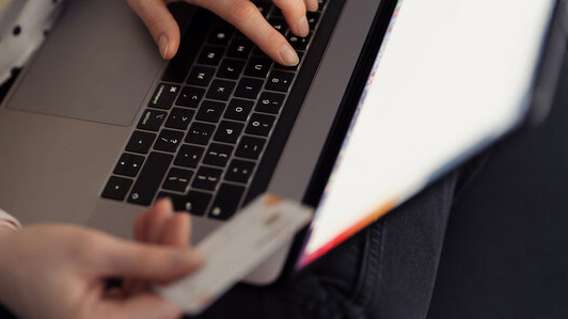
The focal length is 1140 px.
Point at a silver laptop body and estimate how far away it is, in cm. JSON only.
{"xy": [128, 68], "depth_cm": 80.4}
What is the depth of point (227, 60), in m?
0.78
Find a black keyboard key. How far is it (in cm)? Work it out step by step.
Location: (150, 178)
Edge pixels: (136, 203), (163, 154)
Apparent span = sqrt((163 - 136)^2 + (203 - 154)^2) = 56 px
Actual span: about 3.6 cm
Distance from the camera = focal length * actual span / apparent span = 1140 * 3.6 / 56 = 73.3 cm
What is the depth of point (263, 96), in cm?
74.7
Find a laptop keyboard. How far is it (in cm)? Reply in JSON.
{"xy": [234, 94], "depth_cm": 75.6}
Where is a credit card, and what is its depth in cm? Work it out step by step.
Location: (237, 250)
Edge pixels: (173, 302), (297, 202)
Apparent span = sqrt((297 - 173)^2 + (302 - 202)^2) = 159 px
Actual span: about 8.4 cm
Distance from the camera = focal length * actual span / apparent span = 1140 * 8.4 / 159 = 60.2 cm
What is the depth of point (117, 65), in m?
0.81
